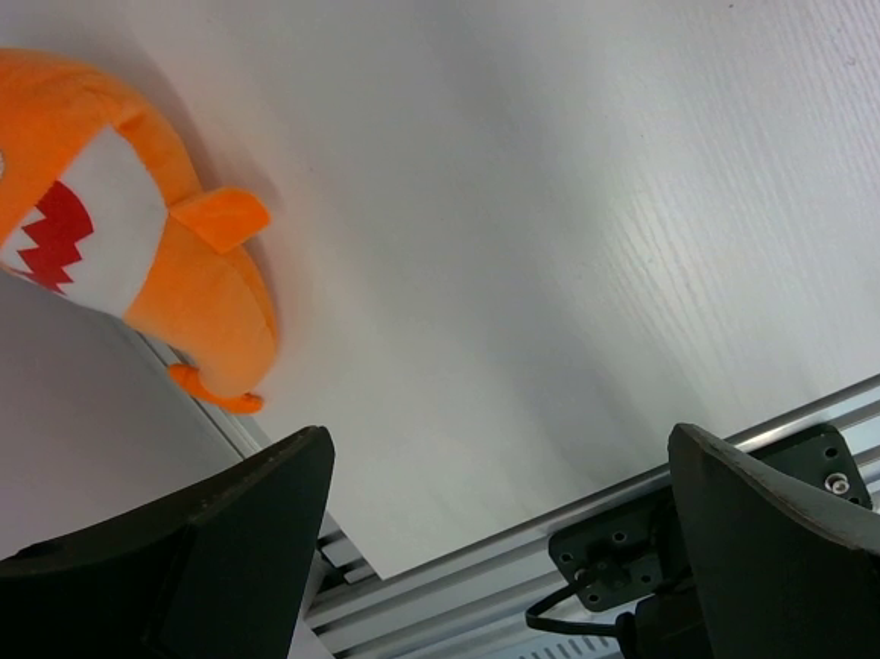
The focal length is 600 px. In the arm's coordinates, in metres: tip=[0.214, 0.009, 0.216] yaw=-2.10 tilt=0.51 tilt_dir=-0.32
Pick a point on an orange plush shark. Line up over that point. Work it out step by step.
Orange plush shark: pixel (110, 220)
Where the gripper would land: (544, 270)
Offset right in the picture ≈ -0.189 m
Offset up in the picture ≈ 0.039 m
Picture right, in the arm's axes = (cos(yaw), sin(yaw)) = (cos(-2.10), sin(-2.10)) = (-0.505, -0.863)
Picture up, in the arm's axes = (-sin(yaw), cos(yaw)) = (0.863, -0.505)
Move = offset right × picture right + offset up × picture up = -0.189 × (-0.505, -0.863) + 0.039 × (0.863, -0.505) = (0.129, 0.143) m
New position = tip + move = (0.214, 0.009) + (0.129, 0.143) = (0.343, 0.152) m
Distance to move = √(0.129² + 0.143²) = 0.193 m
Already lined up (within 0.02 m)? 0.193 ≥ 0.02, so no
